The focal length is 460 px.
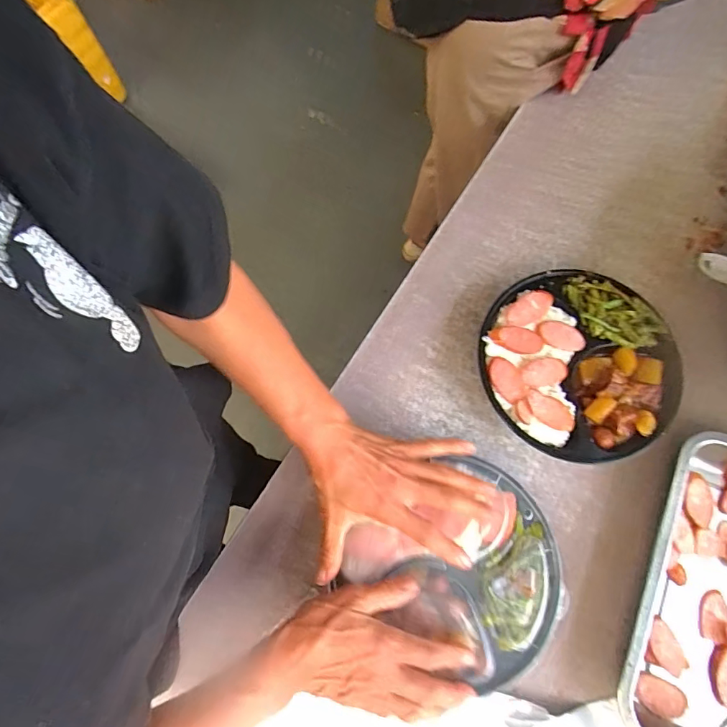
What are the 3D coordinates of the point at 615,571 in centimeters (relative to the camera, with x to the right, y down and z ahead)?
(25.9, 21.4, 47.1)

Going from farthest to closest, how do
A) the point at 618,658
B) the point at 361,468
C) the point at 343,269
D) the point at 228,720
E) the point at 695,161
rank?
the point at 343,269 → the point at 695,161 → the point at 618,658 → the point at 361,468 → the point at 228,720

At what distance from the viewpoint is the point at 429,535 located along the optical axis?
391 millimetres

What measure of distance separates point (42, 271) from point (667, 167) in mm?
734

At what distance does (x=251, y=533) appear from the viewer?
476mm

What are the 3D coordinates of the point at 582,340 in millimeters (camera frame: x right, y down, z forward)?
(238, -25, 497)

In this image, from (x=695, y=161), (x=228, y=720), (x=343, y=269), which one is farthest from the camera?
(x=343, y=269)

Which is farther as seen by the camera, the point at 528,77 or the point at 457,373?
the point at 528,77

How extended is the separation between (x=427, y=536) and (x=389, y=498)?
0.045 meters

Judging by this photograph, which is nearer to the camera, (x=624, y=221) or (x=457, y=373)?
(x=457, y=373)

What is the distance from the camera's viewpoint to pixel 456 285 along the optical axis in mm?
570

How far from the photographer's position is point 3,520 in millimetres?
153

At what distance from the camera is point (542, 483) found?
49.7cm

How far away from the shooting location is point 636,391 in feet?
1.600

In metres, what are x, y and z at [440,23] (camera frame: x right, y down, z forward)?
(0.104, -0.465, 0.624)

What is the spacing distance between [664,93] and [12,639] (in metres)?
0.899

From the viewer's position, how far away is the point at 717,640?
0.449 m

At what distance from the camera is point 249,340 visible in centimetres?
37.0

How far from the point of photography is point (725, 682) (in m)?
0.435

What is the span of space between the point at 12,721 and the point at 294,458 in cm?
34.2

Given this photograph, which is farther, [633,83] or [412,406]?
[633,83]

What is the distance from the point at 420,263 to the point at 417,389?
16.6 cm

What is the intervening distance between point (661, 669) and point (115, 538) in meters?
0.519
